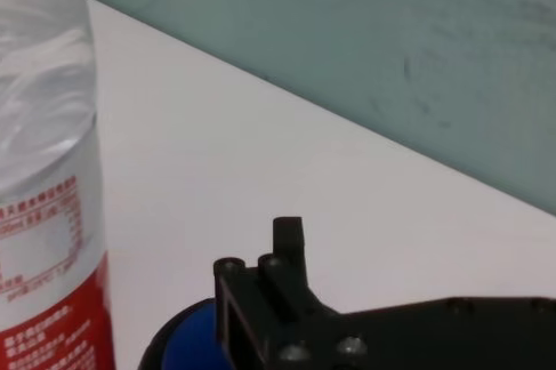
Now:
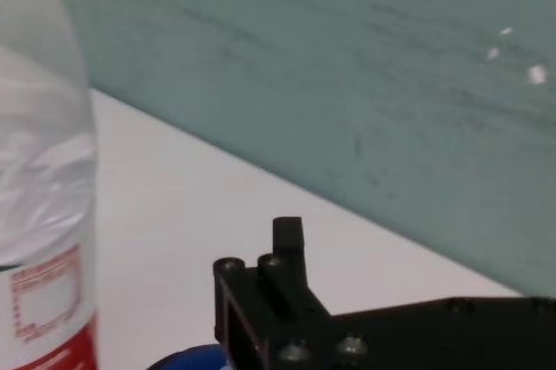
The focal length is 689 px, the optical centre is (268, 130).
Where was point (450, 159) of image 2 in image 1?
[516, 85]
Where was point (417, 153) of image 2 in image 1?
[477, 80]
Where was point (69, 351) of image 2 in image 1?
[69, 308]
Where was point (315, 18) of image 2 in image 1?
out of view
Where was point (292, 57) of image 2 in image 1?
out of view
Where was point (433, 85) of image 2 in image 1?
out of view
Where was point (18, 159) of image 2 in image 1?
out of view
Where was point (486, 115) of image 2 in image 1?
out of view
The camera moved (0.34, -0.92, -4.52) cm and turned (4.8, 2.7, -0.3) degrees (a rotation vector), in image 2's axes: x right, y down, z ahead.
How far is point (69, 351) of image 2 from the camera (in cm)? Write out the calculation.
Match in image 1: (69, 308)
Lens distortion: small
Without the rotation = (69, 308) rotated by (-4.8, -2.7, 0.3) degrees = (26, 373)
Parallax in x = 26 − 69 = -43 px
Pixels from centre = 26 − 268 = -242 px
Depth = (focal length × move right − pixels from centre × move ahead) ÷ parallax = (689 × 0.34 − (-242) × (-4.52)) ÷ (-43) = (234.26 − 1093.84) ÷ (-43) = -859.58 ÷ (-43) = 20.0 cm
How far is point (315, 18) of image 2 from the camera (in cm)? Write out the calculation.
Match in image 1: out of view, so can't triangulate
Estimated depth ≈ 45.9 cm
